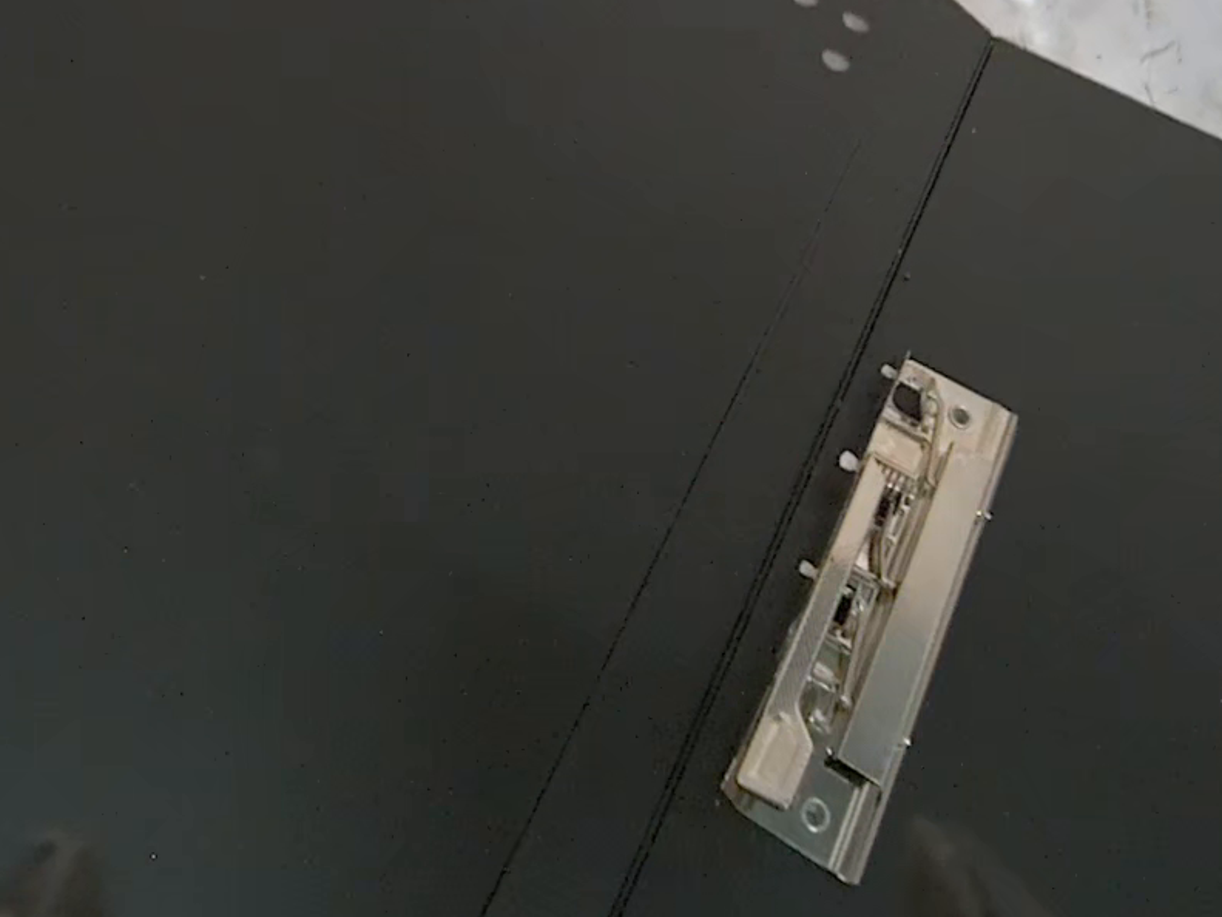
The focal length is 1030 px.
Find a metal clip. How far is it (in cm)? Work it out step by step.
Location: (821, 754)
Edge pixels: (788, 841), (951, 380)
Size in pixels = sqrt((951 - 788)**2 + (841 - 380)**2) = 489 px
True size ~ 9.6 cm
Distance from the camera = focal length * true size / size in pixels = 1030 * 9.6 / 489 = 20.2 cm
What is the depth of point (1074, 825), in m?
0.186
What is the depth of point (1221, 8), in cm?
29.5
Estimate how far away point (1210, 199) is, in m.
0.256
